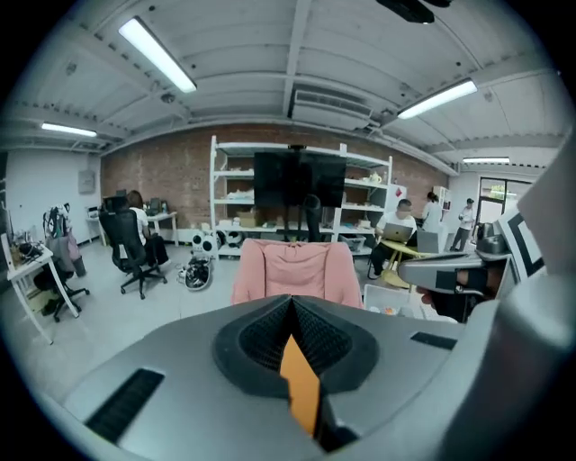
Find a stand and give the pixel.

(300,219)

